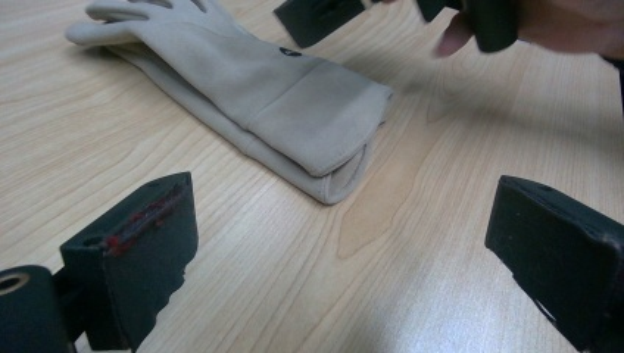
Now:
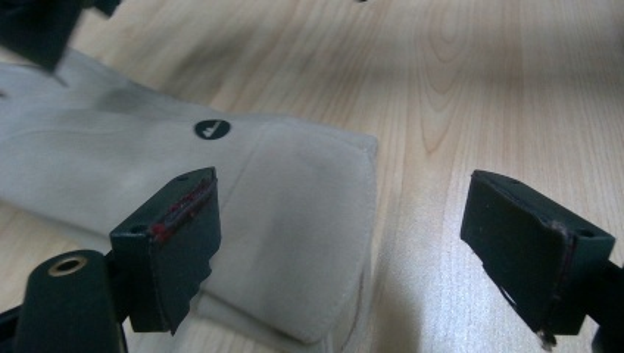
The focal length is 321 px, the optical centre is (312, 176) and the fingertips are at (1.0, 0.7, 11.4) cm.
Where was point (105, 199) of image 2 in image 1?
[214, 69]
